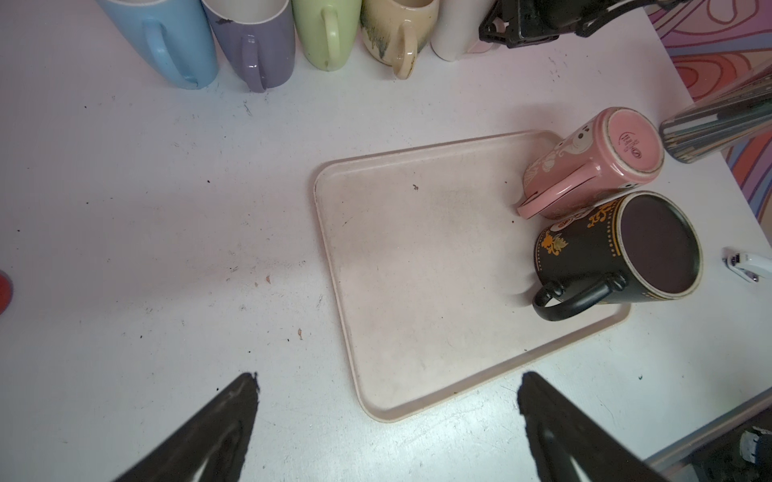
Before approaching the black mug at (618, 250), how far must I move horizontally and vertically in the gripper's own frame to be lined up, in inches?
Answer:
It's 8.6 inches to the right and 1.4 inches down in the gripper's frame.
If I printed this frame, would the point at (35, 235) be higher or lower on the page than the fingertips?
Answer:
In the frame, the point at (35, 235) appears higher than the fingertips.
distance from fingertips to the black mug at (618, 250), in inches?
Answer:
10.7 inches, roughly.
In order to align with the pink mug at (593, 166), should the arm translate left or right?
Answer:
Right.
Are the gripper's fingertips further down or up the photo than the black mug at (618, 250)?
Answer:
In the photo, the gripper's fingertips appear further down.
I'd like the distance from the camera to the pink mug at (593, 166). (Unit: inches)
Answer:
That's 11.2 inches.
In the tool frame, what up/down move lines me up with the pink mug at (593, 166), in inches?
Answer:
For the arm to point straight at the pink mug at (593, 166), its up/down shift in the gripper's own frame is 0.9 inches up.
